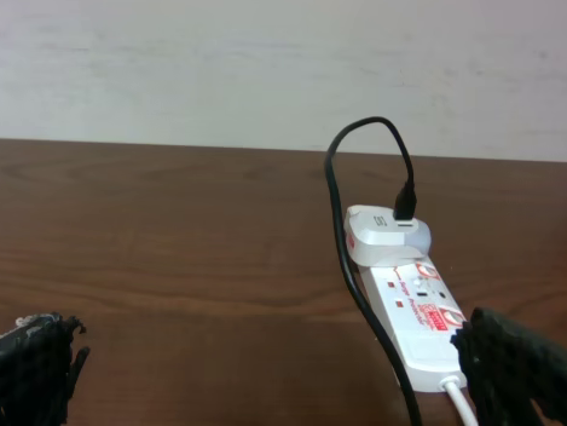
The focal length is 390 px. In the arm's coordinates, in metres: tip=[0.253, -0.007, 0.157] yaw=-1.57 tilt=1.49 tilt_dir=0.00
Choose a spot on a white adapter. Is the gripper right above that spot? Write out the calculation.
White adapter: pixel (386, 228)
Where the gripper would land: below the picture
Gap right in the picture ≈ 0.109 m
Gap up in the picture ≈ 0.220 m
Picture right, in the arm's axes = (cos(yaw), sin(yaw)) = (cos(-1.57), sin(-1.57)) = (0.001, -1.000)
Picture up, in the arm's axes = (-sin(yaw), cos(yaw)) = (1.000, 0.001)
Move = gap right * picture right + gap up * picture up = 0.109 * (0.001, -1.000) + 0.220 * (1.000, 0.001) = (0.220, -0.109) m
Target = tip + move = (0.253, -0.007) + (0.220, -0.109) = (0.473, -0.116) m
Length of the move = sqrt(0.220^2 + (-0.109)^2) = 0.246 m
Lined up (within 0.02 m)? 0.246 >= 0.02, so no
